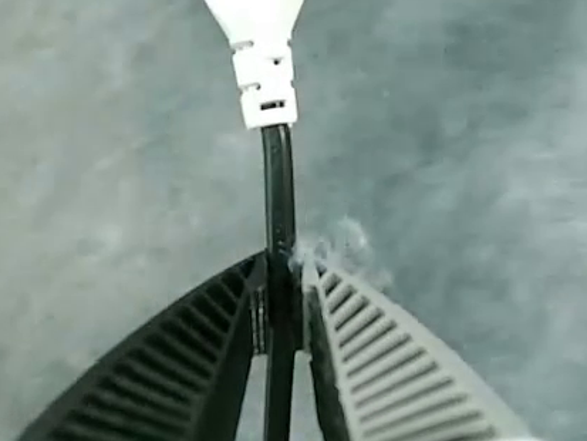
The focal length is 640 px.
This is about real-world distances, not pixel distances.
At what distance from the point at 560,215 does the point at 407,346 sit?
126 mm

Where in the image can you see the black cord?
(277, 194)

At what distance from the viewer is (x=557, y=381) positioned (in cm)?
21.8

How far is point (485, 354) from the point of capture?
22.1 centimetres

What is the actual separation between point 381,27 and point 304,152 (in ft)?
0.161

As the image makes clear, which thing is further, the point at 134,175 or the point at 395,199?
the point at 134,175

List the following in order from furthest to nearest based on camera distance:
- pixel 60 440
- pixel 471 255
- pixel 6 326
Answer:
pixel 6 326
pixel 471 255
pixel 60 440

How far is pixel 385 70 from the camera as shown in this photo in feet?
0.685

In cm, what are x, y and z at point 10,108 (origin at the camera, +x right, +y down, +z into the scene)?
(-10.7, -4.2, 24.3)

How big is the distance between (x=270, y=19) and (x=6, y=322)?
0.188 m

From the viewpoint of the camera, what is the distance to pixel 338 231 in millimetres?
223

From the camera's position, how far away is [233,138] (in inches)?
8.87

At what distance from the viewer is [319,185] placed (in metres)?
0.221

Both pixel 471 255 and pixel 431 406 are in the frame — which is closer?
pixel 431 406

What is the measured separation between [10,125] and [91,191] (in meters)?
0.040

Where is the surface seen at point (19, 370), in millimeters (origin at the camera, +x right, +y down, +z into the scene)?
(-110, 60, 264)

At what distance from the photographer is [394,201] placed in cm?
21.7

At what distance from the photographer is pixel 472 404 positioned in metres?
0.089
